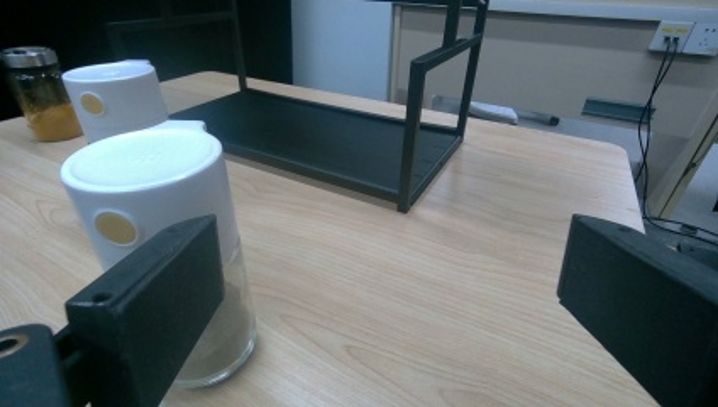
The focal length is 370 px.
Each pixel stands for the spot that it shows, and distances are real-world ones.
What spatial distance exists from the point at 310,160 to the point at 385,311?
0.246 m

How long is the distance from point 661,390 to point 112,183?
0.577 feet

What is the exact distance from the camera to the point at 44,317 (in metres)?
0.253

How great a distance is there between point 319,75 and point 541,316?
1.940 m

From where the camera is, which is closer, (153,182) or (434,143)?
(153,182)

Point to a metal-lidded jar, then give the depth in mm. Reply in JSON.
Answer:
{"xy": [34, 94], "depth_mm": 507}

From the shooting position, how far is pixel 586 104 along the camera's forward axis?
1.493 meters

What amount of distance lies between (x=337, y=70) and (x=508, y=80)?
0.861m

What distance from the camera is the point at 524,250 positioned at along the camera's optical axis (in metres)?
0.338

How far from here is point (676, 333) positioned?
0.062 m

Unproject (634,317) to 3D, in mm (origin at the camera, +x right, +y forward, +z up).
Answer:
(52, 69, -22)

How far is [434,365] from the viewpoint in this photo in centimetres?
23.3

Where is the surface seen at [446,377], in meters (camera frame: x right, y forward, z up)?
(0.054, 0.227, -0.107)

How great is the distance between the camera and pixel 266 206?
0.381 metres

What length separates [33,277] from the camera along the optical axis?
28.7cm

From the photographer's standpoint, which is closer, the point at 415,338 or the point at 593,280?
the point at 593,280

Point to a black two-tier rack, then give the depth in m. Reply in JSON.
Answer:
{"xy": [329, 138], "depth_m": 0.527}

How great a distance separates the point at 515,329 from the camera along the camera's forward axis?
0.263 meters

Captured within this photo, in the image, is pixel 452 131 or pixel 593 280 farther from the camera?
pixel 452 131
